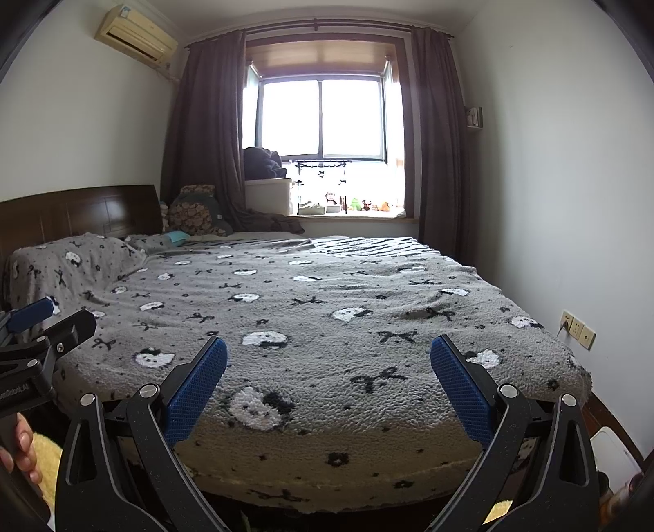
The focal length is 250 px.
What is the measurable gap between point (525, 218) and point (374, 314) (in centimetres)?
133.5

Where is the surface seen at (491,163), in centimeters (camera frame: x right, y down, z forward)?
(124.0, -79.4, 147.4)

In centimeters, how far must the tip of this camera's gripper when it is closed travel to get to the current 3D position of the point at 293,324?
43.8

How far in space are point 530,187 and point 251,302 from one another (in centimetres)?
161.2

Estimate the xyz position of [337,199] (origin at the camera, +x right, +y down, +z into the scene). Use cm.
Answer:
(11.1, -70.9, 253.2)

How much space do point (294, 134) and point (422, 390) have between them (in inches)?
107.75

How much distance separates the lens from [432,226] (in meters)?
1.803

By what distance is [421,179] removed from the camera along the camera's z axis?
1.801m

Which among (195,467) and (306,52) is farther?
(306,52)

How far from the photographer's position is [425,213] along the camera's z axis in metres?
1.806

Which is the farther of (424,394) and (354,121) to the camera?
(354,121)

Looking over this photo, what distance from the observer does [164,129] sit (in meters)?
1.638

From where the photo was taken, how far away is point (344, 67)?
84.86 inches

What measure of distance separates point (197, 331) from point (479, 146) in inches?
85.90

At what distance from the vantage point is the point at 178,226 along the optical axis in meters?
1.738

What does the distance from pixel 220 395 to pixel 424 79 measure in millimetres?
2353

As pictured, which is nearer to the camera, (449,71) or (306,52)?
(449,71)

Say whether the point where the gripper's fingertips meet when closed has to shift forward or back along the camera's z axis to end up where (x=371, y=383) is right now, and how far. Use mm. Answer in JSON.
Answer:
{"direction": "forward", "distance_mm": 220}

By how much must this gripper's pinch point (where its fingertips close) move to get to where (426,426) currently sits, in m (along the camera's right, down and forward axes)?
(0.131, 0.170, 0.135)

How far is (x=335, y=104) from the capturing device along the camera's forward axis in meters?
2.355

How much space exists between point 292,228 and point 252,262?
35.78 inches

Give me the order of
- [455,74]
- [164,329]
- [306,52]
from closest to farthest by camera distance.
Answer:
[164,329]
[455,74]
[306,52]

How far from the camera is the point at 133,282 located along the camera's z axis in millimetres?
830

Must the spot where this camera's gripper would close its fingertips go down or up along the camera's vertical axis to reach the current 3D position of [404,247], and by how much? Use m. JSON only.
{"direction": "up", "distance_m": 0.151}

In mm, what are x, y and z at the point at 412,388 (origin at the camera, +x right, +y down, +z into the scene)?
(128, 178, 328)

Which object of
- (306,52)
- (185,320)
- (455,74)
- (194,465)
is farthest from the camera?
(306,52)

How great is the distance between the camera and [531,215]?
43.76 inches
